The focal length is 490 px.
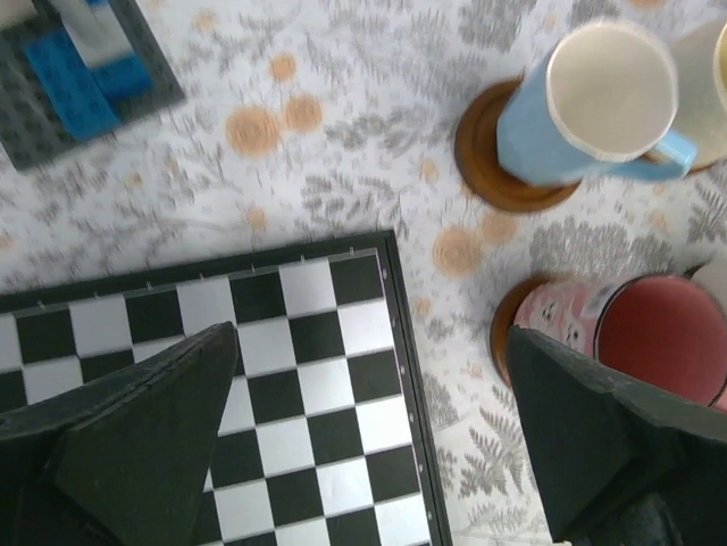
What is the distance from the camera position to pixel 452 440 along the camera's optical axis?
0.377 metres

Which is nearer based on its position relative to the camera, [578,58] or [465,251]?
[578,58]

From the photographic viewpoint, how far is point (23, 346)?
13.05 inches

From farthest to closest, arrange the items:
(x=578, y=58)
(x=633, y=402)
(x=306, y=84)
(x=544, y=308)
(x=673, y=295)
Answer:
(x=306, y=84) > (x=544, y=308) > (x=578, y=58) > (x=673, y=295) > (x=633, y=402)

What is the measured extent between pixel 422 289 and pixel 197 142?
20.3 centimetres

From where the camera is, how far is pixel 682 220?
1.334 feet

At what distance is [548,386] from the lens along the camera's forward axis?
116 millimetres

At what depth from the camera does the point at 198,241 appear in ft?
1.197

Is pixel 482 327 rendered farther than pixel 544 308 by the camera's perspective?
Yes

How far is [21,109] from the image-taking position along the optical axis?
1.146 feet

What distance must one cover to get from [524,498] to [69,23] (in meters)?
0.472

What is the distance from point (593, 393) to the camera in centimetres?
9.3

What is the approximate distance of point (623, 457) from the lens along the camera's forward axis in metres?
0.082

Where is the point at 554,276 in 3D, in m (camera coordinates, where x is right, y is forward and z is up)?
(0.156, 0.391, -0.003)

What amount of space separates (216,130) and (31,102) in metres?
0.127

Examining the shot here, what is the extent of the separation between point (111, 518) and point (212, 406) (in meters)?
0.050

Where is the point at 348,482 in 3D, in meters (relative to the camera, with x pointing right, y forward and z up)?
(-0.011, 0.346, -0.149)

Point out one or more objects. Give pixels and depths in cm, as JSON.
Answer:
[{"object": "chequered board", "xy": [269, 375], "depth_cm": 34.5}, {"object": "coaster", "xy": [479, 154], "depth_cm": 37.9}]
